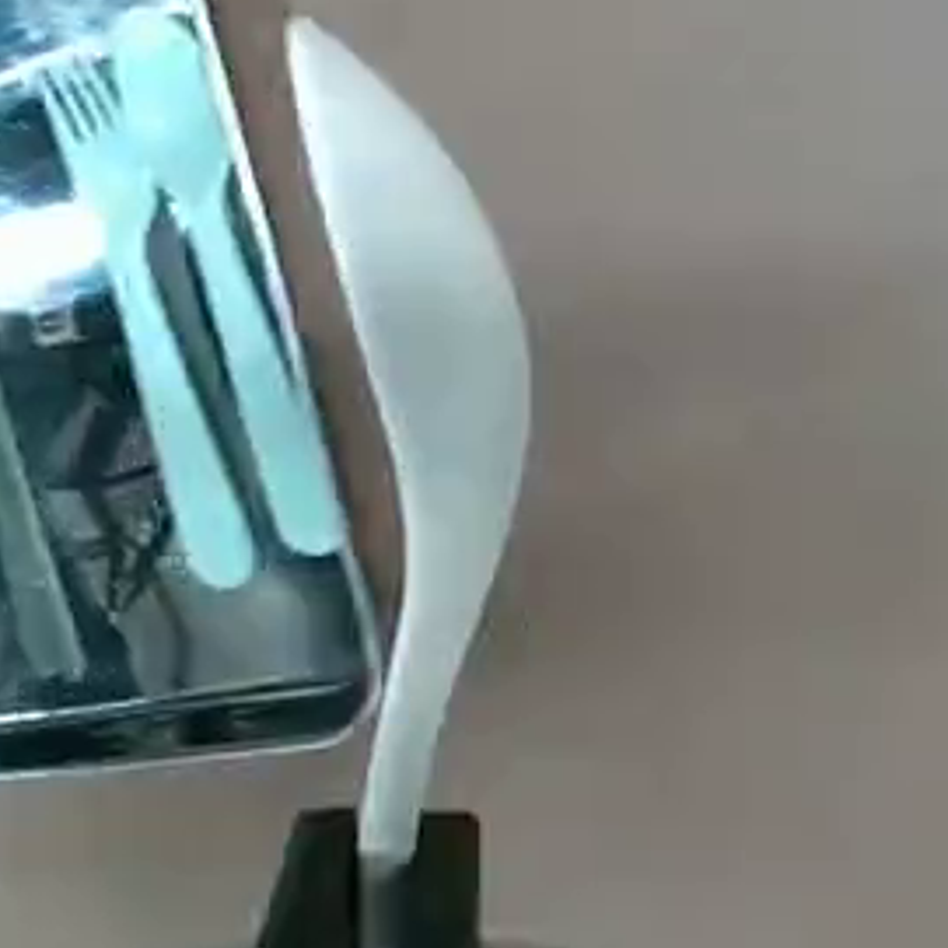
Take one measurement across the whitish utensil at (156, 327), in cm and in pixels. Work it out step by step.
Physical span ≈ 15.9 cm
Endpoints: (74, 60), (236, 585)
Span in the image = √((236 − 74)² + (585 − 60)²) = 549 px
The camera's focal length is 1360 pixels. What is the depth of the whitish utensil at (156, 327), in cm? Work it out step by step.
Distance from the camera = focal length × physical span ÷ span in the image = 1360 × 15.9 ÷ 549 = 39.4 cm
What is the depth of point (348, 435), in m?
0.384
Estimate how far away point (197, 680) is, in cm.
41.4
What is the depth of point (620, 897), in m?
0.386
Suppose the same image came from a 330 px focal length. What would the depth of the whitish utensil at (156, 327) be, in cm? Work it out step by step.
Distance from the camera = focal length × physical span ÷ span in the image = 330 × 15.9 ÷ 549 = 9.6 cm
